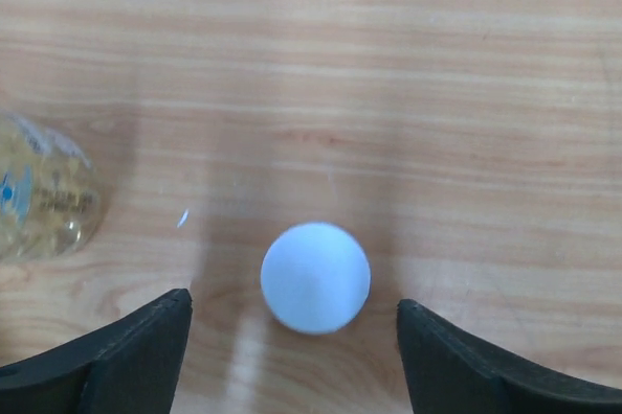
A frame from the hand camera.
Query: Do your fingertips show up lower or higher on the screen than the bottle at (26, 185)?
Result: lower
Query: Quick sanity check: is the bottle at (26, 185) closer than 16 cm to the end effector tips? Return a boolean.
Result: true
